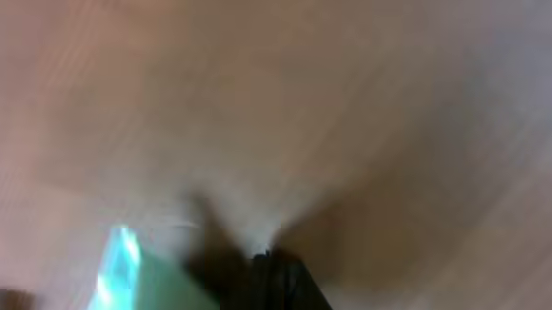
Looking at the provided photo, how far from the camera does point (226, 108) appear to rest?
0.331 feet

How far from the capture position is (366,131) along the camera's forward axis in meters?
0.089

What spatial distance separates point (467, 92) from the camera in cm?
8.1

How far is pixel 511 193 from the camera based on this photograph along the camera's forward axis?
0.080 m

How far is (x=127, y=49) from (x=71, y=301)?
10.5 cm

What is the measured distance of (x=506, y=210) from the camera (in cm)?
8.1

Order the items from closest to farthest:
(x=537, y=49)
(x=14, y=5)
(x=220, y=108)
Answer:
1. (x=537, y=49)
2. (x=220, y=108)
3. (x=14, y=5)

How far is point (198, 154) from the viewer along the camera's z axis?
105 mm

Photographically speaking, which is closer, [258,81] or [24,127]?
[258,81]

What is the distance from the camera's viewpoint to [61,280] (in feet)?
0.420

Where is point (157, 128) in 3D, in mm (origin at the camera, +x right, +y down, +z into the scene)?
(-42, -9, 109)

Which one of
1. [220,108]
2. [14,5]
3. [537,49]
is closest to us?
[537,49]

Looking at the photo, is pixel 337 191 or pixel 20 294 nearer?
pixel 337 191

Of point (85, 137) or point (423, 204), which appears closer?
point (423, 204)

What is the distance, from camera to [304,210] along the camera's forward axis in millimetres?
96

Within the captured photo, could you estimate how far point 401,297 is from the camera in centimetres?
9.0

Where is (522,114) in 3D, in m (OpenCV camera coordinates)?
(0.063, -0.010, 0.078)

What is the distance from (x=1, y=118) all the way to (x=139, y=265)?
9.0cm

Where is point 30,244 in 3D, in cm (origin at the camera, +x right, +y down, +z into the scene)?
(-10.5, 3.9, 13.2)

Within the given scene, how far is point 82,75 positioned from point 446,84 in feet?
0.410

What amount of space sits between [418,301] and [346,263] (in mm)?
22

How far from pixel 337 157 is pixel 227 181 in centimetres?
3.7

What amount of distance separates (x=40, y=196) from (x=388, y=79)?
0.142 m
